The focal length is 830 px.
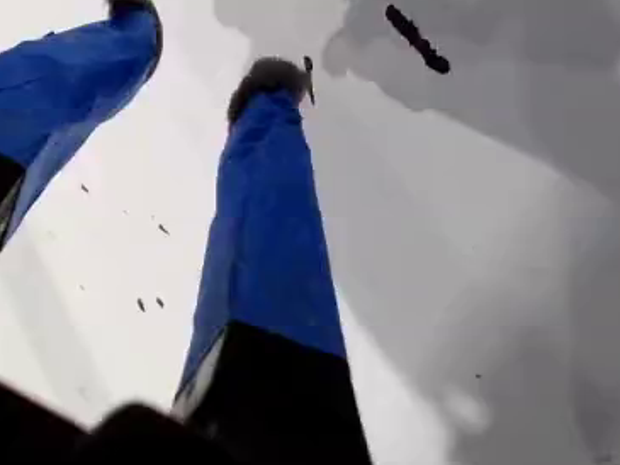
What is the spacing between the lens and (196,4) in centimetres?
17.8

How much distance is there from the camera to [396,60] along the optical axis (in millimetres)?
152

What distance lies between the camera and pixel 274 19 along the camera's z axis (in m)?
0.165

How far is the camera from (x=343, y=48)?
0.158 m
